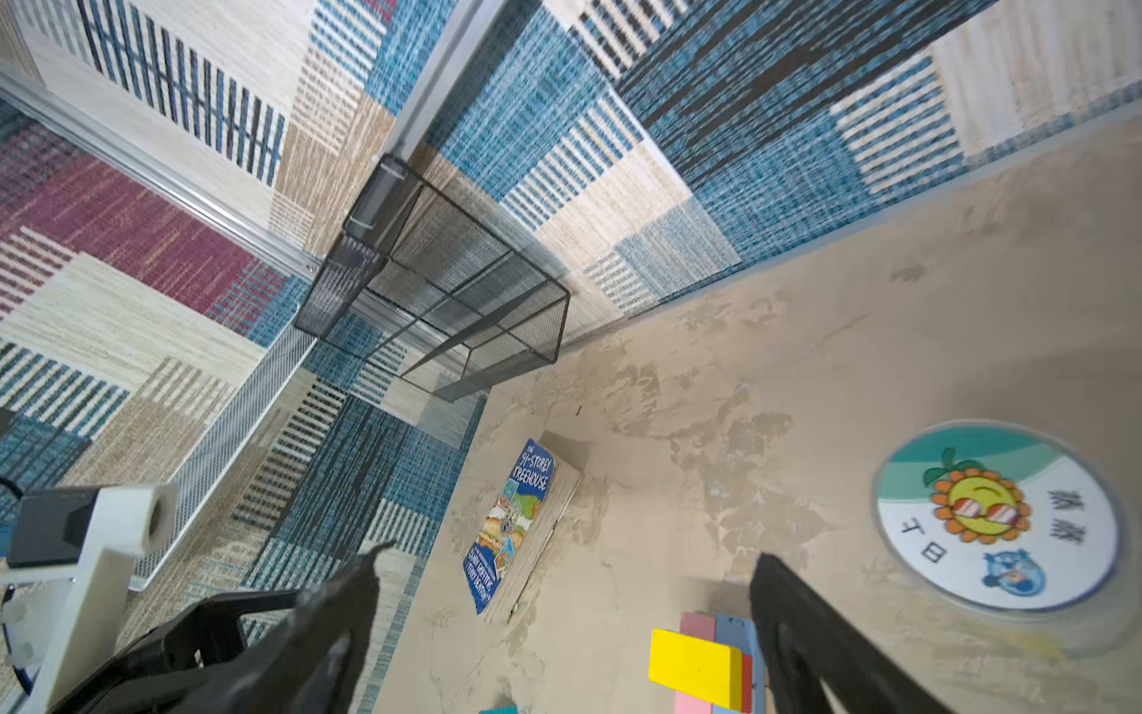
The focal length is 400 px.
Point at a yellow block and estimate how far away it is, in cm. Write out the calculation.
Pixel: (696, 665)
Edges: (650, 658), (741, 680)
Size in the image = √((741 − 650)² + (680 − 658)²) = 94 px
Physical size ≈ 6.0 cm
Depth = focal length × physical size / size in the image = 400 × 6.0 / 94 = 25.5 cm
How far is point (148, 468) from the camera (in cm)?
58.1
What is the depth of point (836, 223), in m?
0.445
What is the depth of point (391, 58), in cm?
42.6
